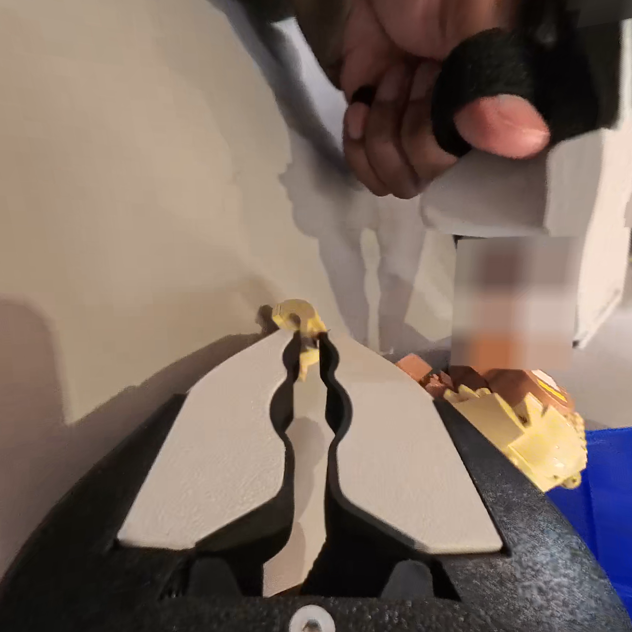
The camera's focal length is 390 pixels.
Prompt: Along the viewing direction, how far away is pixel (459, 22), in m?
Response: ~0.139 m

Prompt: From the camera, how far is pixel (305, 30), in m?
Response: ~0.194 m

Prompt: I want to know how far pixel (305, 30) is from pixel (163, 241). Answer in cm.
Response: ~12.0 cm

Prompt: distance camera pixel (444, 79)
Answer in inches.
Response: ~5.1 in

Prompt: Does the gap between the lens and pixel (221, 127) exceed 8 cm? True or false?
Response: true

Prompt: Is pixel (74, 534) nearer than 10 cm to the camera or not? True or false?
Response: true

